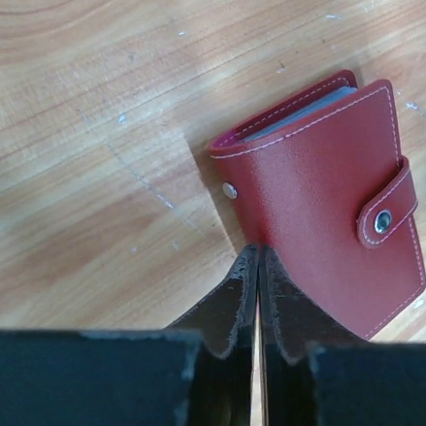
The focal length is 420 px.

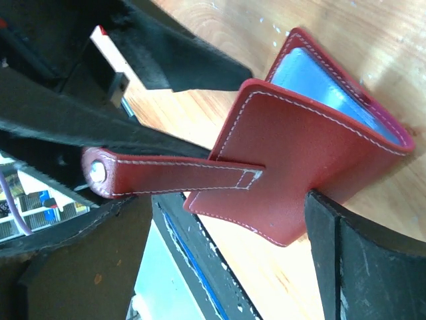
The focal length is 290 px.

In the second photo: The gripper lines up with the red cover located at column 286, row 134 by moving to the right.
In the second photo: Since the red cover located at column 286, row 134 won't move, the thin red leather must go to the right in the image to meet it.
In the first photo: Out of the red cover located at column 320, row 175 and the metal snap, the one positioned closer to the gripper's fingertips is the red cover.
